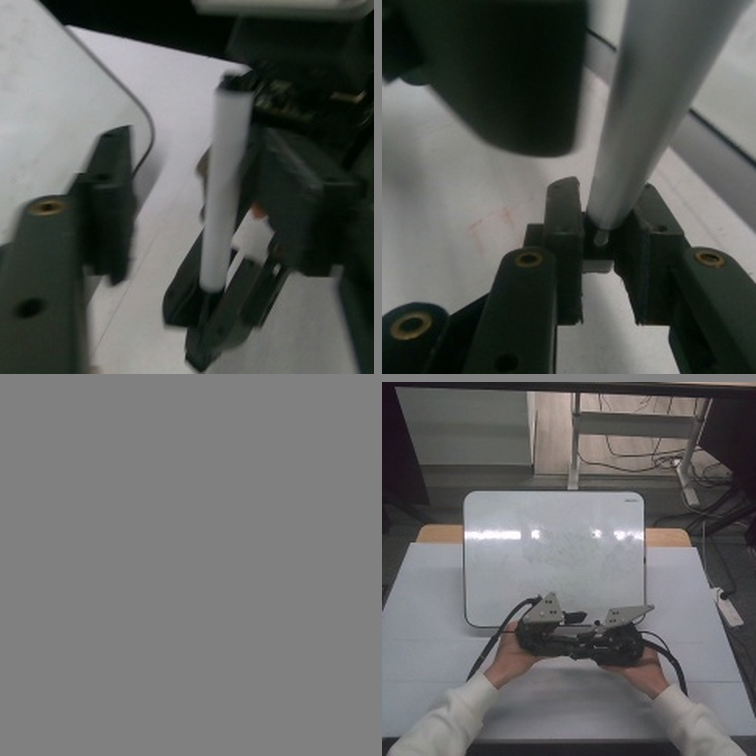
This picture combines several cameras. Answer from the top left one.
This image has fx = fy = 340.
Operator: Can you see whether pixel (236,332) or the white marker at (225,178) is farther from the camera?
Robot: pixel (236,332)
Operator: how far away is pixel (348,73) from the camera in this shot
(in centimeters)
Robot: ~10.8 cm
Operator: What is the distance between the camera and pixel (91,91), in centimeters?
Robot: ~24.6 cm
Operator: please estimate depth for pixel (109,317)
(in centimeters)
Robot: ~20.8 cm
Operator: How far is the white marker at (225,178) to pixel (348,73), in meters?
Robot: ~0.052 m
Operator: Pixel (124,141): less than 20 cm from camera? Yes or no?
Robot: yes
